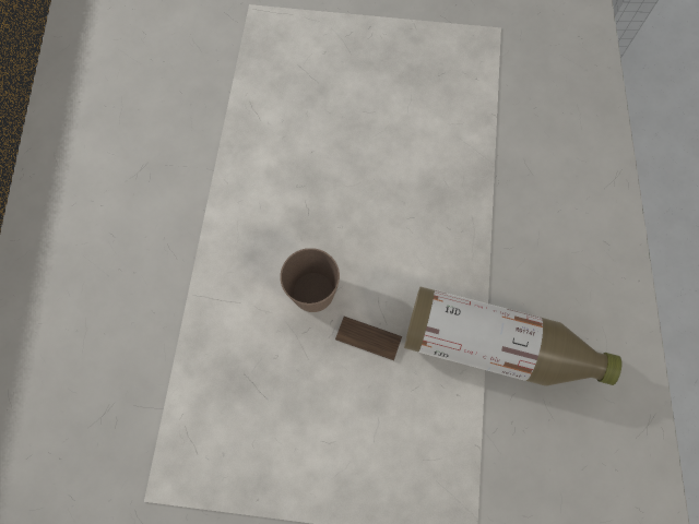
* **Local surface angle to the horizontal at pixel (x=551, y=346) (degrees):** 3
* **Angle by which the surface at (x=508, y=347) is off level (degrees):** 23
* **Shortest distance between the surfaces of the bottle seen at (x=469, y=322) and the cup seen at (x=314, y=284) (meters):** 0.080
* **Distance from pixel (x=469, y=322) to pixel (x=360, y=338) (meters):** 0.120
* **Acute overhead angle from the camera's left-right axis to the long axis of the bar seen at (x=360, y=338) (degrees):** 20
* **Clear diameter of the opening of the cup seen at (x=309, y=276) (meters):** 0.057
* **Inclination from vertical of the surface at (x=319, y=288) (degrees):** 90
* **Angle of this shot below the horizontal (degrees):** 71
